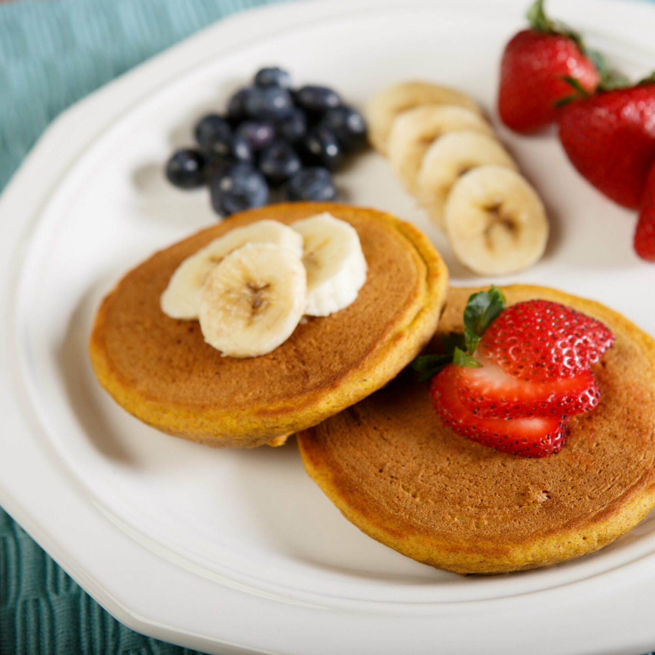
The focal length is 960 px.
Question: Length of the straight line joining the point at (151,178) and the sliced strawberry at (524,393)? Reply in plain English.
Answer: The estimated distance from the sliced strawberry at (524,393) to the point at (151,178) is 179 millimetres.

Question: Can you measure the pancake at (501,487) to the pile of blueberry at (270,145)? Reply in plain English.
Answer: The pile of blueberry at (270,145) lies at a distance from the pancake at (501,487) of about 166 millimetres.

Question: The pile of blueberry at (270,145) nearer to the lens than the pancake at (501,487)? (Y/N)
Answer: N

